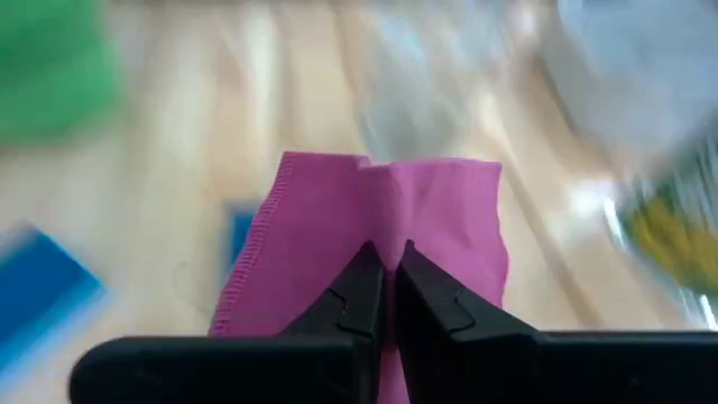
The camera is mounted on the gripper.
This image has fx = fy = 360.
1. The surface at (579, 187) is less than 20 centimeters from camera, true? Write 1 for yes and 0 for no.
0
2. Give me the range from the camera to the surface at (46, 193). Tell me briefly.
Looks like 26.7 centimeters.
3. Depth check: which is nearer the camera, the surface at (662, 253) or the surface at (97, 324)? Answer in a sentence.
The surface at (97, 324) is closest.
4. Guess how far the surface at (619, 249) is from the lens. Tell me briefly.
Close to 27.8 centimeters.
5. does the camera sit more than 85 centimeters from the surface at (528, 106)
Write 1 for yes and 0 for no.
0
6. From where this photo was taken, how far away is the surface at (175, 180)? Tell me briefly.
Approximately 28.3 centimeters.
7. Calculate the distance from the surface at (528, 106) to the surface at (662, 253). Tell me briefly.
About 18.4 centimeters.
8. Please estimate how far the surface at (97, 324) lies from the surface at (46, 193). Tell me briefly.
Somewhere around 11.9 centimeters.
